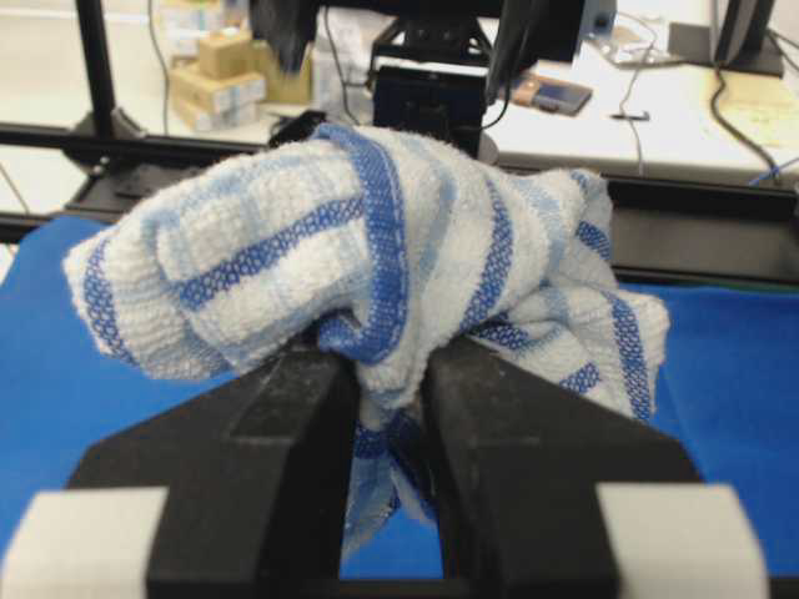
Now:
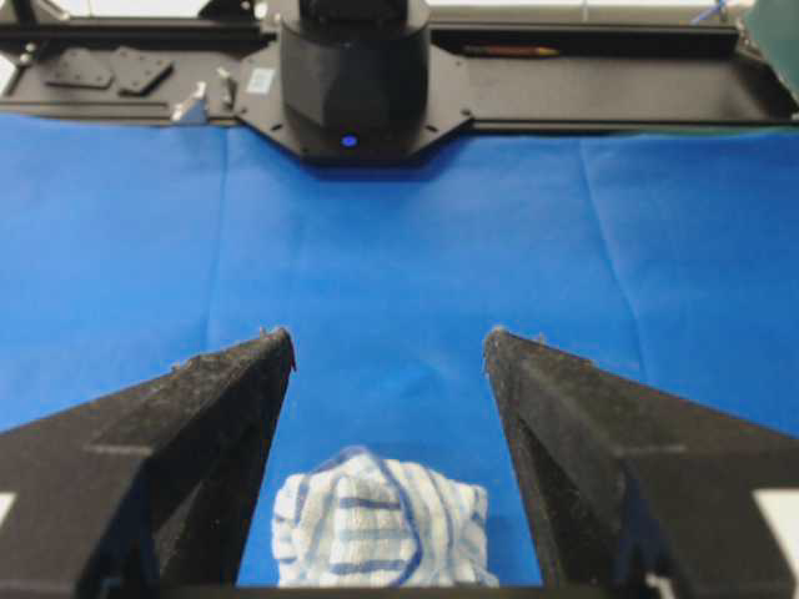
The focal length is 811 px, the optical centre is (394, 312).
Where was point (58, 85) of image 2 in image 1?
[127, 196]
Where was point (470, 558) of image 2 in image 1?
out of view
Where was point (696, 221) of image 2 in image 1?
[762, 377]
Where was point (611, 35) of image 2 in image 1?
[670, 190]
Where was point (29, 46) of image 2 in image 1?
[103, 159]
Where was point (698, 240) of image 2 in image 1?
[766, 397]
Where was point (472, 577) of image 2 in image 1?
out of view
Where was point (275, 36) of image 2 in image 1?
hidden
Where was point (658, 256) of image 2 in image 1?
[724, 410]
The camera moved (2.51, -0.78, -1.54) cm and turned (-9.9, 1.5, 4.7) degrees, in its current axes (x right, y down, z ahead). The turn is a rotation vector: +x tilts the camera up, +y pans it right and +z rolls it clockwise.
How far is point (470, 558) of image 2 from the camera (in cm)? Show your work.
In image 1: out of view, so can't triangulate
Estimated depth ≈ 39.7 cm
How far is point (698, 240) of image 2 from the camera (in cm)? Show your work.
In image 1: (766, 397)
Lens distortion: small
Corrected for the turn = (766, 397) rotated by (9.9, -1.5, -4.7) degrees = (741, 227)
Shift in x = 741 − 698 = 43 px
Pixels from centre = 741 − 394 = 347 px
Depth = (focal length × move right − pixels from centre × move ahead) ÷ shift = (811 × 2.51 − 347 × (-1.54)) ÷ 43 = (2035.61 − (-534.38)) ÷ 43 = 2569.99 ÷ 43 = 59.8 cm
